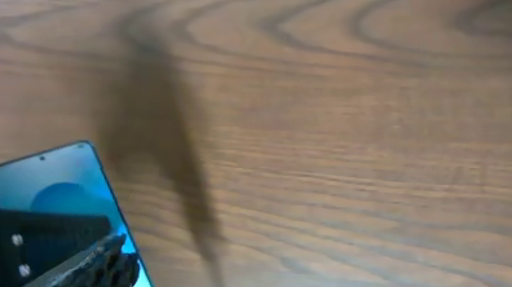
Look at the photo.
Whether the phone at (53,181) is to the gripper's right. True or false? False.
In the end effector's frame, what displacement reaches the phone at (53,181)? Left by 207 millimetres / down by 113 millimetres / forward by 196 millimetres.
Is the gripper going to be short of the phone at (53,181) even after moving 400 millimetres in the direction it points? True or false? False.
